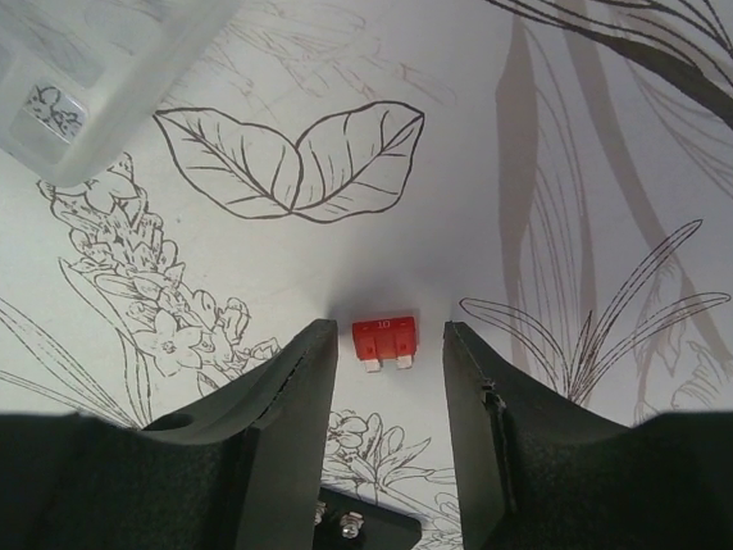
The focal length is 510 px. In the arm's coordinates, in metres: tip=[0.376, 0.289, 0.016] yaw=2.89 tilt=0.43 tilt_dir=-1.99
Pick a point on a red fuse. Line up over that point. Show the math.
Red fuse: pixel (381, 340)
Spot straight below the gripper: (378, 327)
Offset right in the image ~ 0.001 m
Offset up in the image ~ -0.005 m
Image right, in the arm's axes = (cos(yaw), sin(yaw)) = (cos(2.89), sin(2.89)) = (-0.969, 0.249)
Image up, in the arm's axes = (-sin(yaw), cos(yaw)) = (-0.249, -0.969)
Move = offset right * image right + offset up * image up = 0.001 * (-0.969, 0.249) + (-0.005) * (-0.249, -0.969) = (0.000, 0.005) m
Target = tip + move = (0.376, 0.289) + (0.000, 0.005) = (0.376, 0.294) m
Length of the move = sqrt(0.000**2 + 0.005**2) = 0.005 m
Lined up before moving (within 0.02 m)? 0.005 < 0.02, so yes
